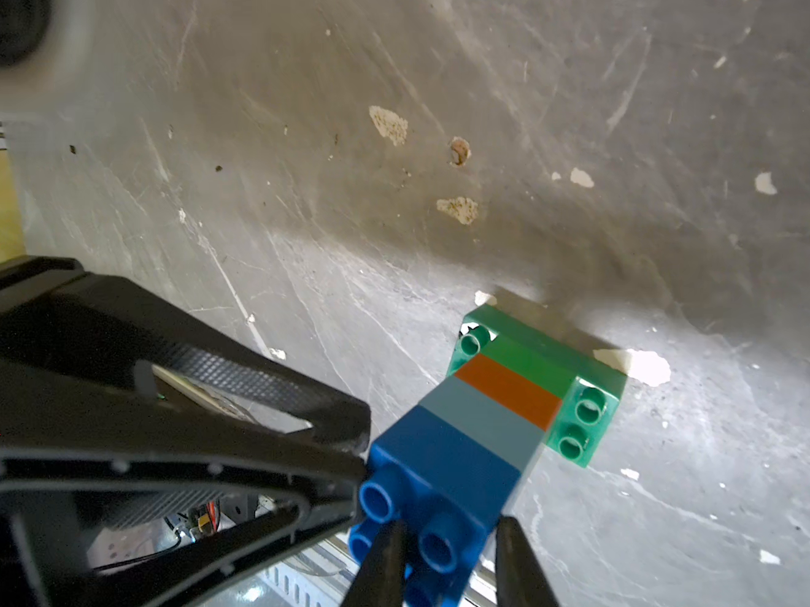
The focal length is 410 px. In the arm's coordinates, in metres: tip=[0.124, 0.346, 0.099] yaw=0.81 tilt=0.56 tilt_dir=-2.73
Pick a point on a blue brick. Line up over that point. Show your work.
Blue brick: at (438, 482)
Spot straight below the gripper: (444, 540)
Offset right in the picture ~ 0.000 m
Offset up in the picture ~ 0.015 m
Picture right, in the arm's axes = (cos(yaw), sin(yaw)) = (cos(0.81), sin(0.81)) = (0.689, 0.724)
Picture up, in the arm's axes = (-sin(yaw), cos(yaw)) = (-0.724, 0.689)
Move = offset right * picture right + offset up * picture up = 0.000 * (0.689, 0.724) + 0.015 * (-0.724, 0.689) = (-0.011, 0.010) m
Target = tip + move = (0.124, 0.346) + (-0.011, 0.010) = (0.113, 0.356) m
Length of the move = sqrt((-0.011)**2 + 0.010**2) = 0.015 m
Lined up already (within 0.02 m)? 0.015 < 0.02, so yes
